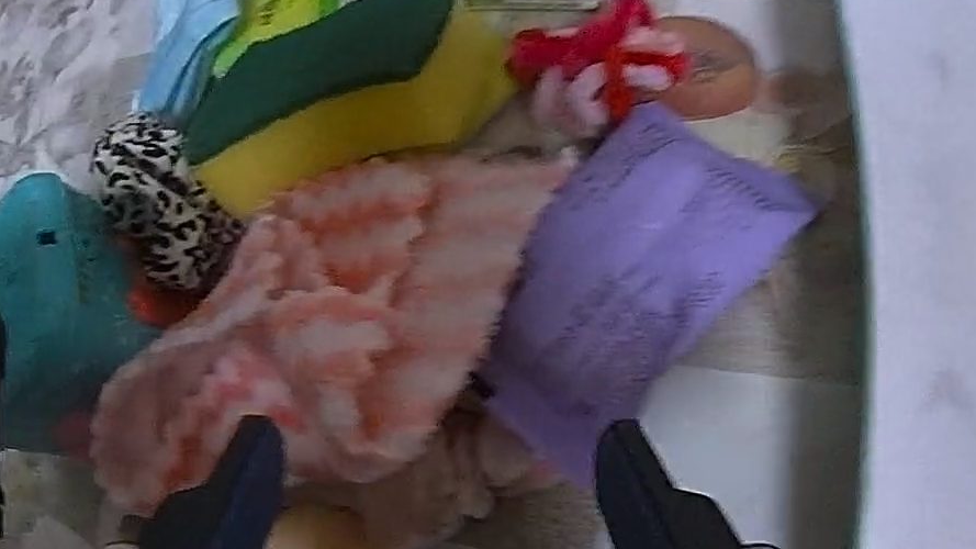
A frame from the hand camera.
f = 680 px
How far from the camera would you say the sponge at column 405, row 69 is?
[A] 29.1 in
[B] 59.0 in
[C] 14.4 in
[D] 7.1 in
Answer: D
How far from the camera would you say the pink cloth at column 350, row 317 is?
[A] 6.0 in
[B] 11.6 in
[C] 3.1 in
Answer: A
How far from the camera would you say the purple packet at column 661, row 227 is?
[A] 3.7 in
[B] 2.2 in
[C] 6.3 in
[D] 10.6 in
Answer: C
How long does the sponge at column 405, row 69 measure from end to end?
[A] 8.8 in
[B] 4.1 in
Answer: B
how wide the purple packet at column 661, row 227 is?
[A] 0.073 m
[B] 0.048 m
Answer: B
